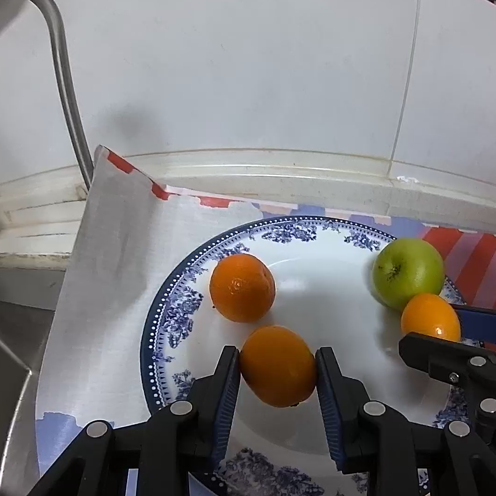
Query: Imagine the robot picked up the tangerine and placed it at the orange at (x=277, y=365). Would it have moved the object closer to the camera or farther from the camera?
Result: Closer.
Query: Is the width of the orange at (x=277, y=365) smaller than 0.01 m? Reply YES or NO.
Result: NO.
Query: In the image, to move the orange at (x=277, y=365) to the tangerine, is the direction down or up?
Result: Up.
